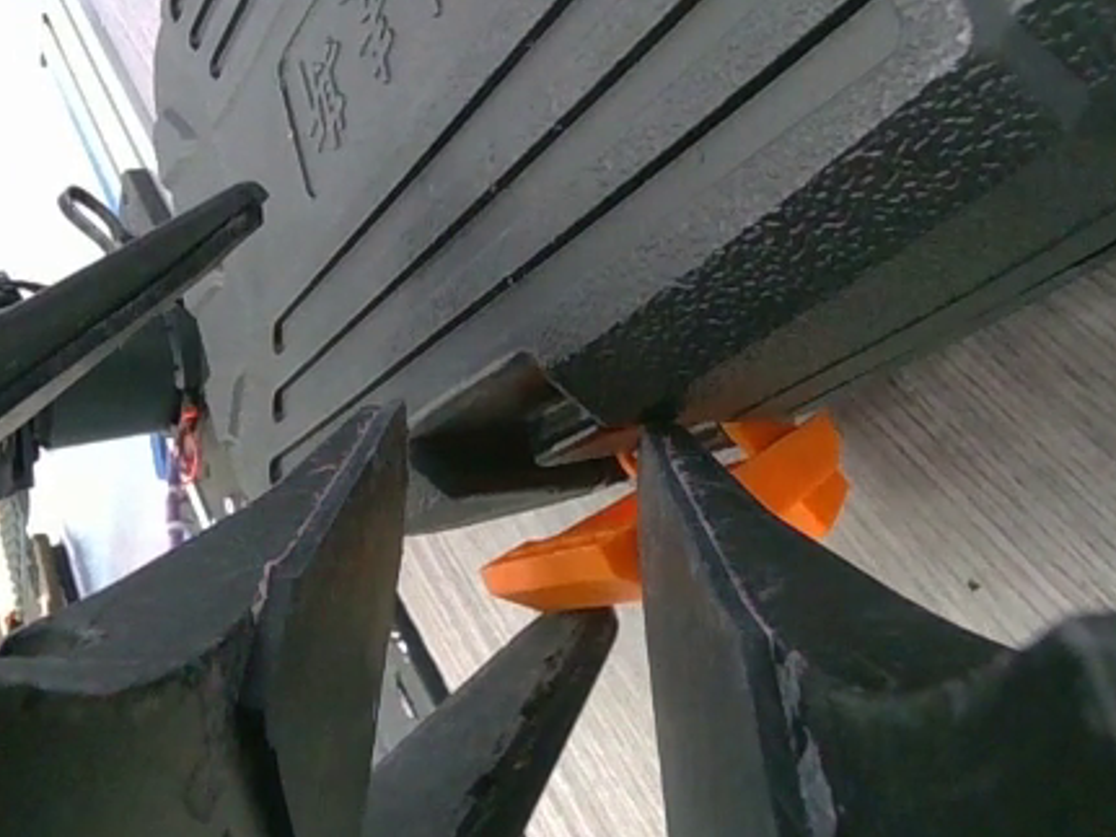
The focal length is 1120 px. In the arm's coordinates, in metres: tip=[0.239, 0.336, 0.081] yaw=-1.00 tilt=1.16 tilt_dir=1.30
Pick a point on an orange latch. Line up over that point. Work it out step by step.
Orange latch: pixel (576, 568)
Going straight down, the gripper lands at: (551, 434)
Offset right in the picture ≈ 0.002 m
Offset up in the picture ≈ -0.019 m
Picture right, in the arm's axes = (cos(yaw), sin(yaw)) = (cos(-1.00), sin(-1.00)) = (0.540, -0.841)
Picture up, in the arm's axes = (-sin(yaw), cos(yaw)) = (0.841, 0.540)
Move = offset right * picture right + offset up * picture up = 0.002 * (0.540, -0.841) + (-0.019) * (0.841, 0.540) = (-0.015, -0.012) m
New position = tip + move = (0.239, 0.336) + (-0.015, -0.012) = (0.224, 0.324) m
Distance to move = sqrt((-0.015)^2 + (-0.012)^2) = 0.019 m
Lined up before the move (within 0.02 m)? 0.019 < 0.02, so yes
